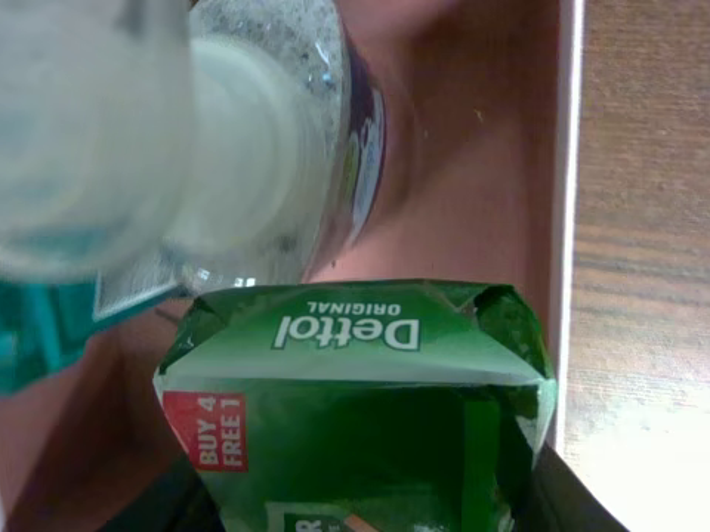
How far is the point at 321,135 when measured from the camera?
10.5 cm

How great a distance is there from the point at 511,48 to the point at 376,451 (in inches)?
7.12

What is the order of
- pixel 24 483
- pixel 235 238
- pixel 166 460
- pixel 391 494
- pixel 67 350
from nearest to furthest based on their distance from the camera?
pixel 391 494 < pixel 235 238 < pixel 67 350 < pixel 24 483 < pixel 166 460

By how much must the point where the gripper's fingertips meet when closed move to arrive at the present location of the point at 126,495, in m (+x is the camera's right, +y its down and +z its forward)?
(-0.097, 0.066, 0.110)

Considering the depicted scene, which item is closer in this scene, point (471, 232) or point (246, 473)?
point (246, 473)

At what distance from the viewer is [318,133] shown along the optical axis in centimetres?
10.5

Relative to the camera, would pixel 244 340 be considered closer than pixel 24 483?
Yes

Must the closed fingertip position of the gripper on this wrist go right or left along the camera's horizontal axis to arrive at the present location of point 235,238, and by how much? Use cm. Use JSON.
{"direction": "left", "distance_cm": 2.1}

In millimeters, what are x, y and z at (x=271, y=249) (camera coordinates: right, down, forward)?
(-19, -4, 106)

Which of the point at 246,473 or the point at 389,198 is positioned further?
the point at 389,198

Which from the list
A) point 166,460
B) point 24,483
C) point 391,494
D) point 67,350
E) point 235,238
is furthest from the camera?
point 166,460

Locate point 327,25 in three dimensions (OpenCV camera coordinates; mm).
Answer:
(-6, -54, 107)

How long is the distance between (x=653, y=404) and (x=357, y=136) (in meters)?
0.178

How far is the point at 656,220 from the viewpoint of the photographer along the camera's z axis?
0.646 ft

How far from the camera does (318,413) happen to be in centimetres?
6.2

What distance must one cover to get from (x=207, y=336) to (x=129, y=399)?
20.9 centimetres

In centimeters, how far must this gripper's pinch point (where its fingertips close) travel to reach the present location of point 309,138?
6.2

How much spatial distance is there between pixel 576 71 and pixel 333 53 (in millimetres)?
129

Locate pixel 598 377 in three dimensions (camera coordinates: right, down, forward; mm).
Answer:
(106, 49, 212)

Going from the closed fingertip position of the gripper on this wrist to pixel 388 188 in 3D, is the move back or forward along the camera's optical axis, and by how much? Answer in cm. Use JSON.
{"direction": "forward", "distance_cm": 11.5}

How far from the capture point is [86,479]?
212mm

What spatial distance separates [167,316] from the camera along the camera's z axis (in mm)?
236

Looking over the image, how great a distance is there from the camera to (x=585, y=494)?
0.063m

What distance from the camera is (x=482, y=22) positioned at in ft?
0.632

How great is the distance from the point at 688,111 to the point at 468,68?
8.6cm

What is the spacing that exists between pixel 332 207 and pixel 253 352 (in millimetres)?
64

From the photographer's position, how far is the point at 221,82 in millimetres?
84
